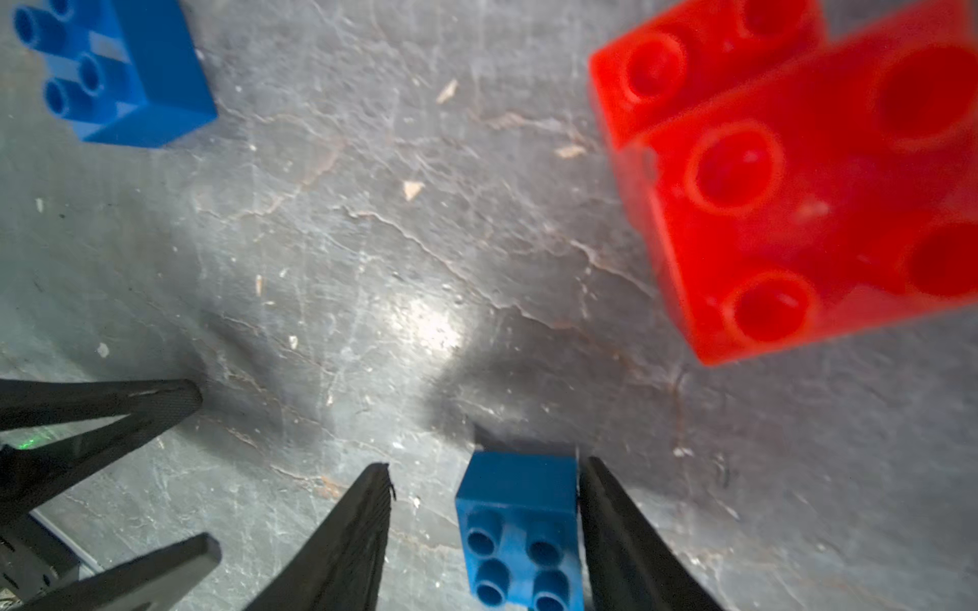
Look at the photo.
What's the left-right, up-down, front-back correction to get the jaws on the blue brick seen at <517, 491>, in millimetres? Answer in a sentence.
Answer: Go 9 mm right, 3 mm up and 2 mm back.
